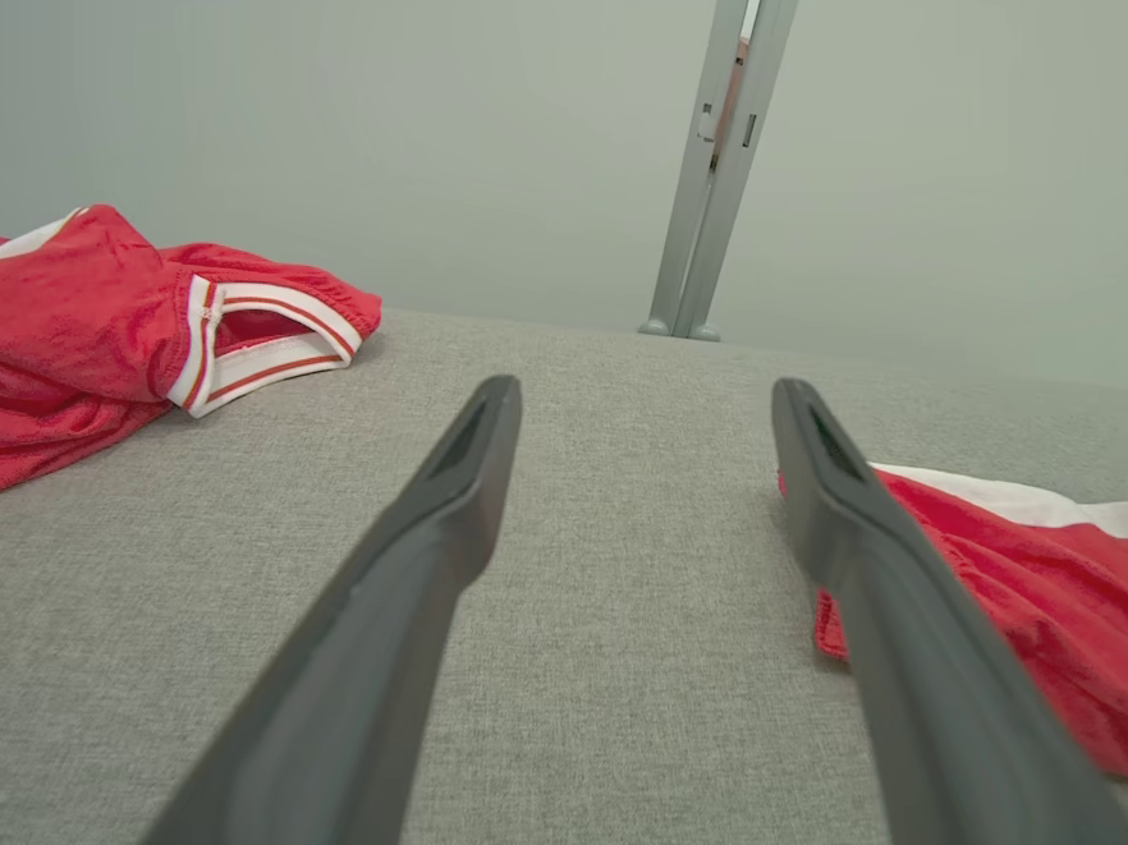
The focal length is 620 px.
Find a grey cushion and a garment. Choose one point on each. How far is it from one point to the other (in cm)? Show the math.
Grey cushion: at (49, 623), depth ≈ 20.0 cm
Garment: at (27, 341), depth ≈ 23.9 cm
Difference across the image ≈ 10.6 cm
Depth difference = 23.9 - 20.0 = 3.9 cm
Total distance = √(difference across the image² + depth difference²) = √(10.6² + 3.9²) = 11.3 cm
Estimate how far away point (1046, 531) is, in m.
0.302
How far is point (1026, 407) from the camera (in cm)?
47.7
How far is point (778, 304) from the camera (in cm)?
79.8
